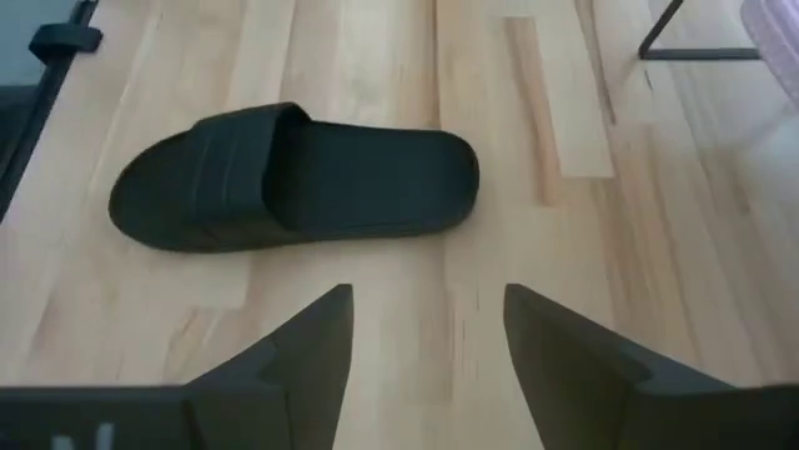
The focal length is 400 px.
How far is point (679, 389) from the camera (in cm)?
5.6
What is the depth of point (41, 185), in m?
0.314
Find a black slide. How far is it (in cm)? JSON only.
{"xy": [270, 179], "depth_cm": 25.4}
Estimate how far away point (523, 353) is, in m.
0.093
